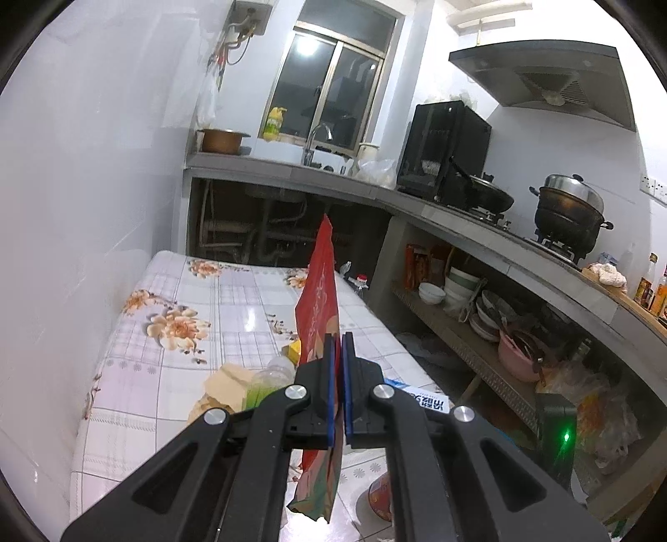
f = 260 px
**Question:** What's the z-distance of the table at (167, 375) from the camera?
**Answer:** About 302 mm

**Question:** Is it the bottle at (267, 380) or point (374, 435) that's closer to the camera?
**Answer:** Point (374, 435)

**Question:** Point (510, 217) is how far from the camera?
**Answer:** About 1102 mm

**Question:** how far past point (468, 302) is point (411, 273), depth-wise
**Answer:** About 192 mm

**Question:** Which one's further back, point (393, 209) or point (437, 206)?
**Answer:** Point (393, 209)

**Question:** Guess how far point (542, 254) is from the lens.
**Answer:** About 517 mm

